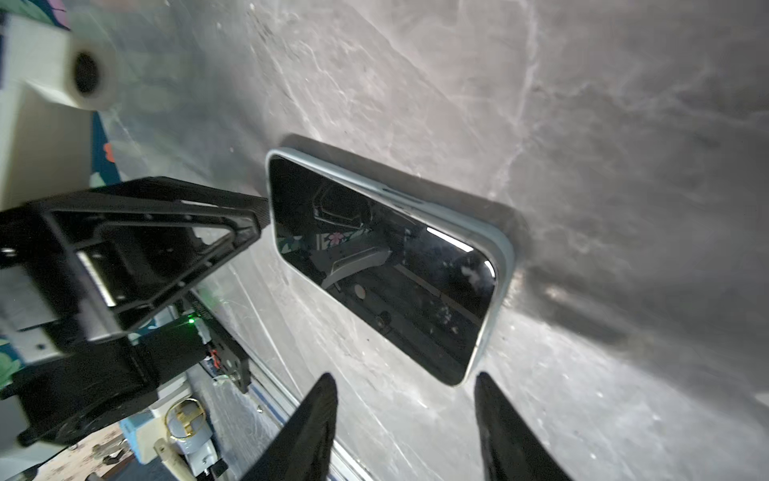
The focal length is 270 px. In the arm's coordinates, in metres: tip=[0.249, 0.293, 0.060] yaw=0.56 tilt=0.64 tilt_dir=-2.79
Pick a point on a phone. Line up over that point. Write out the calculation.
Phone: pixel (417, 266)
Where the gripper would land: (397, 387)
Gap right in the image ≈ -0.016 m (measured parallel to the ground, though from here the point appears right of the landing spot)
Gap up in the image ≈ 0.024 m
Image right, in the arm's axes = (cos(yaw), sin(yaw)) = (cos(0.56), sin(0.56)) = (0.847, 0.531)
Image up, in the arm's axes = (-sin(yaw), cos(yaw)) = (-0.531, 0.847)
Move = gap right × image right + gap up × image up = -0.016 × (0.847, 0.531) + 0.024 × (-0.531, 0.847) = (-0.026, 0.012) m
Goal = tip + move = (0.249, 0.293) + (-0.026, 0.012) = (0.223, 0.305) m
Distance to move = √((-0.026)² + 0.012²) = 0.029 m
Lined up before moving (within 0.02 m)? 0.029 ≥ 0.02, so no
